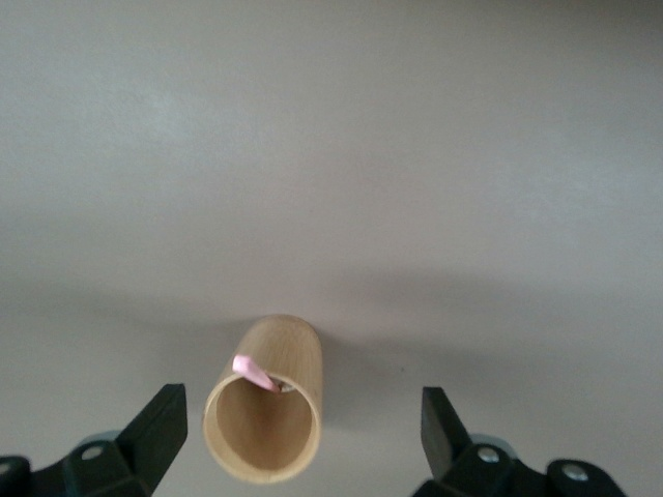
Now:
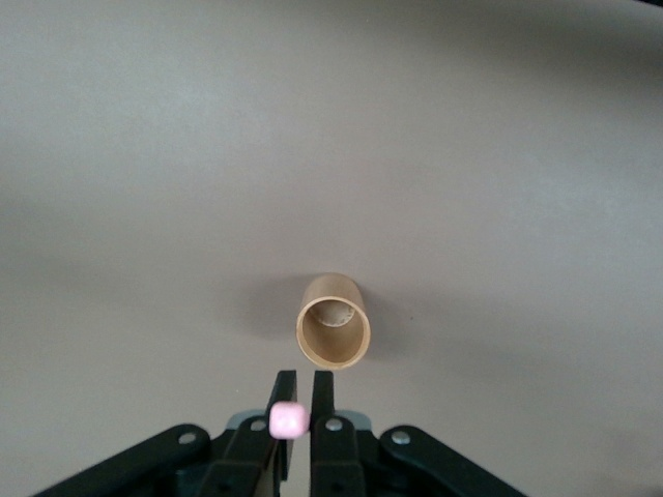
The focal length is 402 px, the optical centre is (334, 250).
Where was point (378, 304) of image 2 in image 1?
[348, 355]
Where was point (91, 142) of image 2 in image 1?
out of view
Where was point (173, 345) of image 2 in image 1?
[63, 427]
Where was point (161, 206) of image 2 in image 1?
[26, 233]
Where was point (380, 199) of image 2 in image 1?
[341, 206]
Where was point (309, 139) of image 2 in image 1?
[231, 125]
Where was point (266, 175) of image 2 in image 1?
[174, 181]
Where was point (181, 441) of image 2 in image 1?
on the gripper
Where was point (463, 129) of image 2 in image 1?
[454, 99]
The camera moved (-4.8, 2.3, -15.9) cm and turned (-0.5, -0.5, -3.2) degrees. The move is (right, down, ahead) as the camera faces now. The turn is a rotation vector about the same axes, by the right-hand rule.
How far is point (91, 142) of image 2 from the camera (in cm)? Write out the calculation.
Match in image 1: out of view, so can't triangulate
Estimated depth ≈ 50.9 cm
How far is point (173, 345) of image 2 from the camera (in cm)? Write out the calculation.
Match in image 1: (63, 427)
Lens distortion: small
Corrected for the turn = (63, 427) rotated by (0.5, 0.5, 3.2) degrees = (60, 407)
Parallax in x = 60 - 173 = -113 px
Pixels from centre = 60 - 334 = -274 px
Depth = (focal length × move right - pixels from centre × move ahead) / parallax = (402 × (-4.8) - (-274) × (-15.9)) / (-113) = (-1929.6 - 4356.6) / (-113) = -6286.2 / (-113) = 55.6 cm
